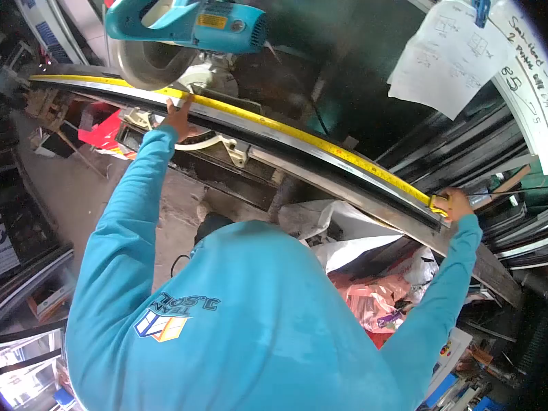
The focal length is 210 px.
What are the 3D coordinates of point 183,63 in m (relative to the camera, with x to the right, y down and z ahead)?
(-0.205, -0.332, 0.374)

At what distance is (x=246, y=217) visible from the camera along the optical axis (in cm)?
146.0

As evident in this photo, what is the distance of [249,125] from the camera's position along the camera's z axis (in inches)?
19.69

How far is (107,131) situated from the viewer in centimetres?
73.8

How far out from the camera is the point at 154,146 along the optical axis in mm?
353

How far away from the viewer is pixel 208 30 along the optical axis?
25.1cm

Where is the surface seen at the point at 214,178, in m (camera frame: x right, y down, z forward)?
(-0.188, -0.085, 0.641)

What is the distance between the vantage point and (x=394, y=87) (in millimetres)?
245

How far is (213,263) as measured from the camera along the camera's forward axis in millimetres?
318

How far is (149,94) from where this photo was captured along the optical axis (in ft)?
1.541

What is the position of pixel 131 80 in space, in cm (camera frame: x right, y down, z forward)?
(-28.1, -25.0, 29.0)

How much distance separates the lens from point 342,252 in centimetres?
74.5

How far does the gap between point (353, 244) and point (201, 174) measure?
1.926 ft
